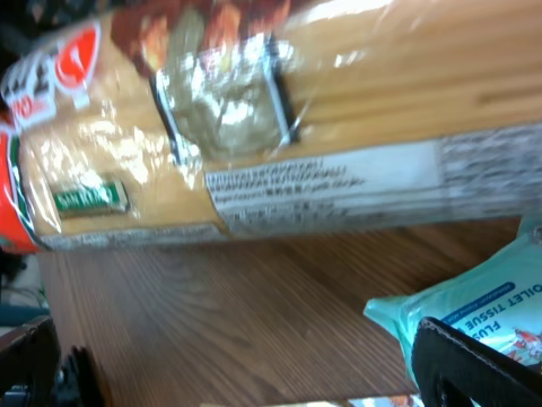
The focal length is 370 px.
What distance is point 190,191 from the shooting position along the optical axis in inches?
4.00

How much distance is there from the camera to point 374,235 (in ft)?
0.958

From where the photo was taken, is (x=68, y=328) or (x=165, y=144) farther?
(x=68, y=328)

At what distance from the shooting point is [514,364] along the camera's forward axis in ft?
0.234

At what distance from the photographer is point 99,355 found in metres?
0.479

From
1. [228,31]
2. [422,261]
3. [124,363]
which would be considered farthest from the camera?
[124,363]

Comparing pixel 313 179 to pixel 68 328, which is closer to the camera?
pixel 313 179

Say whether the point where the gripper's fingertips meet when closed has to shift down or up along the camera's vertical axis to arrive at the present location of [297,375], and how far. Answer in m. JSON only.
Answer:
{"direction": "down", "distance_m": 0.101}

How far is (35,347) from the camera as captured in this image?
0.079m

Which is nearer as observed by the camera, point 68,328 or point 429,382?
point 429,382

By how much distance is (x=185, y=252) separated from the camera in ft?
1.426

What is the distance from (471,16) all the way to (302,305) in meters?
0.265

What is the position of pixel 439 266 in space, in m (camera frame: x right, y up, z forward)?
(0.112, -0.042, 0.257)

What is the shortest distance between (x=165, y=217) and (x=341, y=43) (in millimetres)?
66

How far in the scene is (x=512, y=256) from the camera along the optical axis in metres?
0.196

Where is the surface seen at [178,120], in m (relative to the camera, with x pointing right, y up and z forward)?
(-0.024, 0.022, 0.095)

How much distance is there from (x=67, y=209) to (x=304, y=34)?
88 millimetres

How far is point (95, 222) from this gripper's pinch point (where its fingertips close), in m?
0.057

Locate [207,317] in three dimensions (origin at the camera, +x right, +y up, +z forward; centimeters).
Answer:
(-6.6, -11.7, 37.5)

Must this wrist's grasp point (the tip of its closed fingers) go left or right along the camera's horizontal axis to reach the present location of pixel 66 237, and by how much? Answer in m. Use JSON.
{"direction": "left", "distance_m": 0.060}

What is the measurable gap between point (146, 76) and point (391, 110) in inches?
2.41

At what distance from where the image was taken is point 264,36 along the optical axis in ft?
0.275

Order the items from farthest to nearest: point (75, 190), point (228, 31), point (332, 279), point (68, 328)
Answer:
point (68, 328) > point (332, 279) > point (75, 190) > point (228, 31)

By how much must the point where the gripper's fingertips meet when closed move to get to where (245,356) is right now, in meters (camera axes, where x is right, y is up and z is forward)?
(-0.013, -0.103, 0.234)

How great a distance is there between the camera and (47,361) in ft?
0.280

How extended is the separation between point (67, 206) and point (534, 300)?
20.4cm
